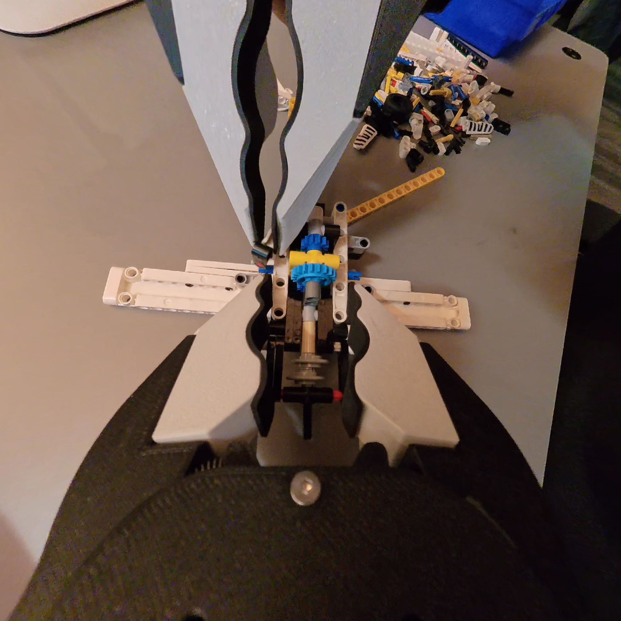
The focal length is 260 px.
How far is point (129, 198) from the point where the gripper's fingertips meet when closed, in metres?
0.149

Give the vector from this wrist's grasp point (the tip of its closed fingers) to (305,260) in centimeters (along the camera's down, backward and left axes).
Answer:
(-1.0, 2.8, 0.2)

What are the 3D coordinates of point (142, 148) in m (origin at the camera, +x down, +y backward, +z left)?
(-0.128, -0.206, 0.133)

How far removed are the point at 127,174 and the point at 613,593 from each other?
1.249 ft

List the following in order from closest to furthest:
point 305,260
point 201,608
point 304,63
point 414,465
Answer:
point 201,608 < point 414,465 < point 304,63 < point 305,260

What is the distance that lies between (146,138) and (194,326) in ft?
0.551

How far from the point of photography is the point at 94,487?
0.175 ft

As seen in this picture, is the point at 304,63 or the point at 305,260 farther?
the point at 305,260

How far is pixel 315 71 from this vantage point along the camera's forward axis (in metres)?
0.082

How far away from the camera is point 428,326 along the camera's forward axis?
179mm

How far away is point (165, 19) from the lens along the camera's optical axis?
80 mm

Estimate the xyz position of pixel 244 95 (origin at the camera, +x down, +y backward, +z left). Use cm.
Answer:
(-7.6, -9.2, 2.3)

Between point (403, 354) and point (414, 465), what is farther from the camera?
point (403, 354)

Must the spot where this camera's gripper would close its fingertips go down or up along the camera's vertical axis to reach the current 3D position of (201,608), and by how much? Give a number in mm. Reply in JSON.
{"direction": "down", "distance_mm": 57}

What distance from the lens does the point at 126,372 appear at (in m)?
0.144

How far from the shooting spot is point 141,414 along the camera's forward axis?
6.8cm

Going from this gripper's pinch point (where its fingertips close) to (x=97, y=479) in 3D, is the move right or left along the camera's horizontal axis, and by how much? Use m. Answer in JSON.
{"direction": "left", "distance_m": 0.045}

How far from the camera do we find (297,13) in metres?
0.075

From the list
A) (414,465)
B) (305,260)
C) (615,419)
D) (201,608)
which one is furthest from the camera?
(615,419)

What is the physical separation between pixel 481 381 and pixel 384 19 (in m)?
0.193

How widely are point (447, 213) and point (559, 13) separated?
3.447 feet

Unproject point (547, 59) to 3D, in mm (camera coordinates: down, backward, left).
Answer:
(-388, -404, -368)

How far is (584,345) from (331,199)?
0.224 metres

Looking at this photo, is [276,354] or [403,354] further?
[276,354]

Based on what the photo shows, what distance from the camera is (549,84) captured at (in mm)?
374

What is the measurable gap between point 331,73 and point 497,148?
307 mm

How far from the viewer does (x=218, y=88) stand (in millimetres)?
89
